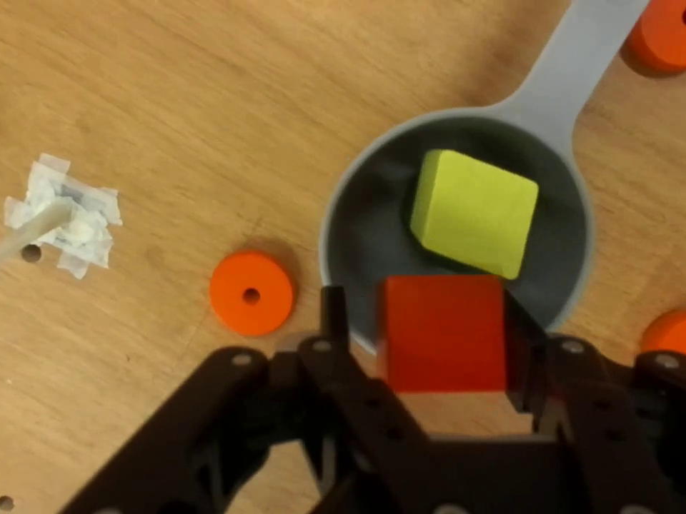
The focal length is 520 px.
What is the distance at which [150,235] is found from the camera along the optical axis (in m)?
0.22

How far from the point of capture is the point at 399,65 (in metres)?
0.21

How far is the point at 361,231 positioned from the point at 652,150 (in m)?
0.12

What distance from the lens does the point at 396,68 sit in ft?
0.69

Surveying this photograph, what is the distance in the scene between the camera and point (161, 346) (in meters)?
0.24

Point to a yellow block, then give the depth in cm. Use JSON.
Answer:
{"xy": [479, 215], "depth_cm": 16.1}

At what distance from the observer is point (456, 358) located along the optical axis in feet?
0.49

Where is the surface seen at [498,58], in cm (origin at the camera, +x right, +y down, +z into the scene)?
(6.1, -7.8, 20.9)

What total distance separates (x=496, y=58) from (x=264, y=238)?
0.12 metres

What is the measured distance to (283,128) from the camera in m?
0.21

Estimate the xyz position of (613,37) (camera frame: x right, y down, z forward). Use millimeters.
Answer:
(75, -61, 150)

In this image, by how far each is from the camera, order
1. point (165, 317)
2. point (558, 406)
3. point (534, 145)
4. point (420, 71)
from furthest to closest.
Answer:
point (165, 317)
point (420, 71)
point (534, 145)
point (558, 406)

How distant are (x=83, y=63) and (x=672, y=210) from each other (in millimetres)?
249

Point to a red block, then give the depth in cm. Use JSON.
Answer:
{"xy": [444, 335], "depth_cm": 15.3}

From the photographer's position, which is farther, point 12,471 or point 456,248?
point 12,471

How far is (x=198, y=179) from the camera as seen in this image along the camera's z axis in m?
0.22

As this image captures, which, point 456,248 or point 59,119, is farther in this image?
point 59,119

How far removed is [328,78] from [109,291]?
0.13 meters

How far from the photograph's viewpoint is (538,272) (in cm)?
18.1
